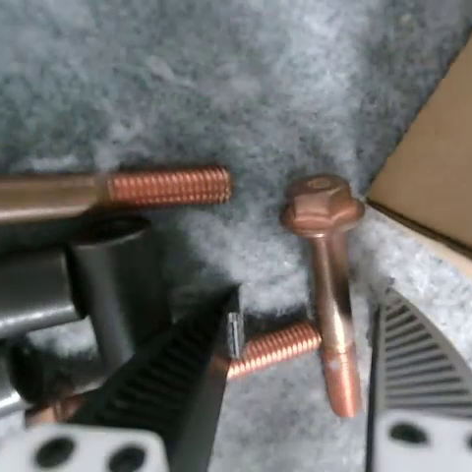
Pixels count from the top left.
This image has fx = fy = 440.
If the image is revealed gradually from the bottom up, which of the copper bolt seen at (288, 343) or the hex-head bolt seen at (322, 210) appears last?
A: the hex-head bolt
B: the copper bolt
A
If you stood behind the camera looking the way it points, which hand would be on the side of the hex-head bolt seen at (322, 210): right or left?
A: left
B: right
B
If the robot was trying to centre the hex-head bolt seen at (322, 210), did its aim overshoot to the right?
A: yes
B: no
B
